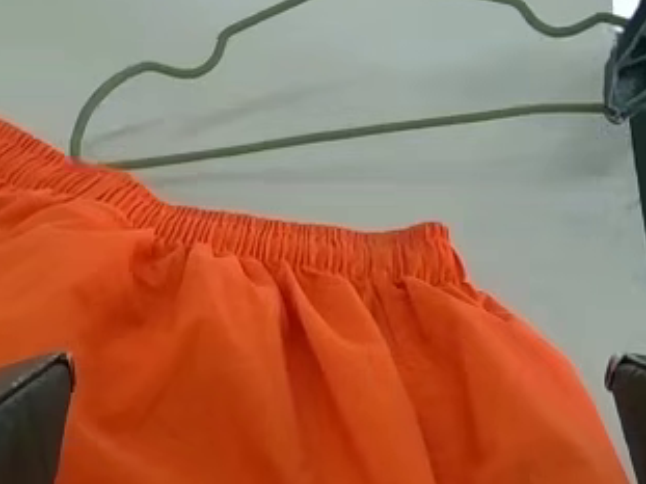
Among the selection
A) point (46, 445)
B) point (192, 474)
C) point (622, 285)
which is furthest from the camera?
point (622, 285)

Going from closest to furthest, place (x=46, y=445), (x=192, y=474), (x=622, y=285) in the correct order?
(x=46, y=445), (x=192, y=474), (x=622, y=285)

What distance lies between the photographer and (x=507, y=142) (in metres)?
0.417

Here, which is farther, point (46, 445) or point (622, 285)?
point (622, 285)

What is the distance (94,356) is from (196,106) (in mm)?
213

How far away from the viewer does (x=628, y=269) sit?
341 millimetres

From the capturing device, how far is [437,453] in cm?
22.0

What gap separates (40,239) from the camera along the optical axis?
0.833 ft

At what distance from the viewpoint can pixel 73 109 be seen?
1.285ft

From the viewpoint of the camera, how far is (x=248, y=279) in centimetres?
26.0

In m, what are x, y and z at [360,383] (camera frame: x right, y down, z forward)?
(0.010, 0.039, 0.224)

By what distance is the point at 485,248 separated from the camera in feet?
1.123

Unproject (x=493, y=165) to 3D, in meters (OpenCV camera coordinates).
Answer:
(0.079, -0.035, 0.398)

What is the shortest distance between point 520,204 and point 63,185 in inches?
7.69

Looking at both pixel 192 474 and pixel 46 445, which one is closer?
pixel 46 445

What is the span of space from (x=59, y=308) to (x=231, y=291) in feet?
0.168

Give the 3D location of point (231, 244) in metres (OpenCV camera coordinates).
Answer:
(-0.031, 0.001, 0.281)

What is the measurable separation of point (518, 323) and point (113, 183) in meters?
0.151

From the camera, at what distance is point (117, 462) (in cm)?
20.0

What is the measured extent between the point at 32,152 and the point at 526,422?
20.3 cm

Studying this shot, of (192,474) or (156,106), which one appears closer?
(192,474)

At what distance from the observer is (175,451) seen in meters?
0.208

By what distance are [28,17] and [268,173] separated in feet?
0.695
